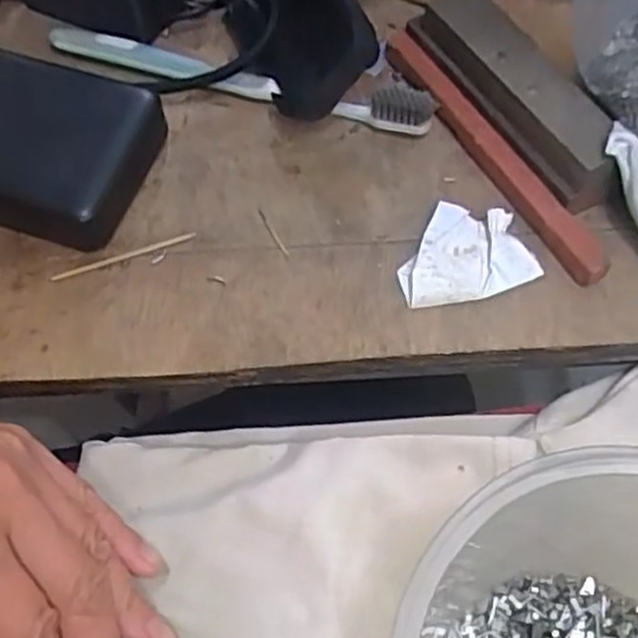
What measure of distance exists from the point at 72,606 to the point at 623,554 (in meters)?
0.19

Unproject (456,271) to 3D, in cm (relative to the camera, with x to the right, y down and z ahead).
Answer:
(5.4, -1.9, 29.2)

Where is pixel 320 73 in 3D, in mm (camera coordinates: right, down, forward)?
(1, -105, 321)

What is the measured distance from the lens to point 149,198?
1.047 ft

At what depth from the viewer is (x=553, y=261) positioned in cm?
30.1

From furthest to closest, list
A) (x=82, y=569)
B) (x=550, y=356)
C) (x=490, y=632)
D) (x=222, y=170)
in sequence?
(x=222, y=170)
(x=550, y=356)
(x=490, y=632)
(x=82, y=569)

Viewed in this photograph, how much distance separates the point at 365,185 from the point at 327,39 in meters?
0.06

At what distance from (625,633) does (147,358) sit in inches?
7.79

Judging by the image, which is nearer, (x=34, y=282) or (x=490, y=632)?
(x=490, y=632)

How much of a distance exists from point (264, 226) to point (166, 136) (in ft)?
0.22

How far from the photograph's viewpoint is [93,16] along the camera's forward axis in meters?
0.36

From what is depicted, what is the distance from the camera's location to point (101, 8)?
347 millimetres

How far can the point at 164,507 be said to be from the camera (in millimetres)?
285

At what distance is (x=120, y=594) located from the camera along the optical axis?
247 millimetres

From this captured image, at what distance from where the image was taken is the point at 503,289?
0.962 ft

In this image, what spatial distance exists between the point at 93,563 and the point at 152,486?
0.173 ft

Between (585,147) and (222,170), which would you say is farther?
(222,170)

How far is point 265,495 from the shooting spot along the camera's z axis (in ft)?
0.91

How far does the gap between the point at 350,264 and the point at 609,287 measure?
0.10 m

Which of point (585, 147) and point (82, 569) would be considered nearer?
point (82, 569)

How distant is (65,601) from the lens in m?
0.23

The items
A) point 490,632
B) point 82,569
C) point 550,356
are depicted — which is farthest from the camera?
point 550,356

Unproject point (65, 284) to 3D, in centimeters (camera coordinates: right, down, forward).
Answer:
(-10.3, -1.4, 30.0)
